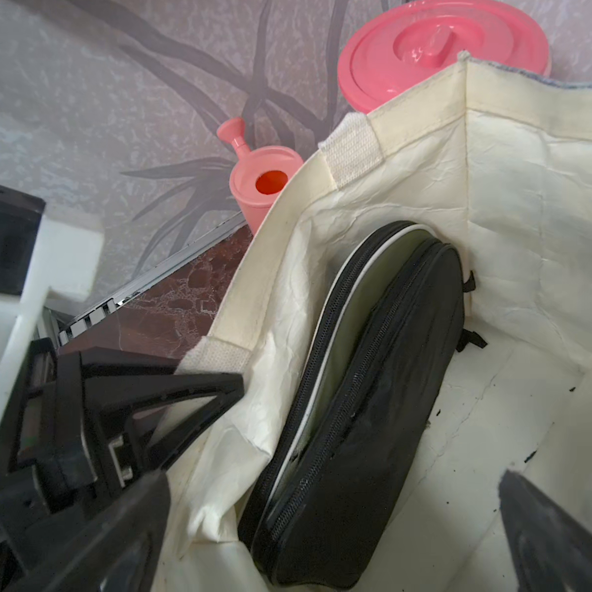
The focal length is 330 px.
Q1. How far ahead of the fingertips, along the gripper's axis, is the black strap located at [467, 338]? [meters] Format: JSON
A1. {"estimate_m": 0.264}

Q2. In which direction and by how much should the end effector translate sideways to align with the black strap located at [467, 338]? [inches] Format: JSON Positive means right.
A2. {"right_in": 6.1}

